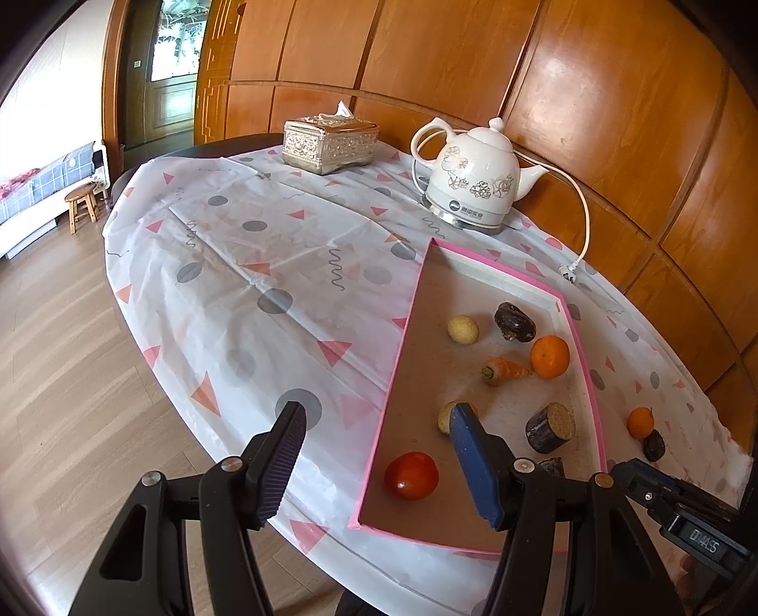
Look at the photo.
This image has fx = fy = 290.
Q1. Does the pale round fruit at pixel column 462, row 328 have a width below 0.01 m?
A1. No.

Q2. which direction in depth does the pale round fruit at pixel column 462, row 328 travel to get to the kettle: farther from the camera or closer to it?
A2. Farther.

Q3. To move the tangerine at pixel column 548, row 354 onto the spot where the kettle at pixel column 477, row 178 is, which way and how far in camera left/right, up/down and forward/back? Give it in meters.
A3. 0.002 m to the left, 0.249 m up and 0.149 m forward.

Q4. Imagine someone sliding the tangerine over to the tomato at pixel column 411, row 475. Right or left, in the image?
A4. Left.

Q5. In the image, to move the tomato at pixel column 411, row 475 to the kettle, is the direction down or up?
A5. Up.

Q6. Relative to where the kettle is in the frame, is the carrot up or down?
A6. Down.

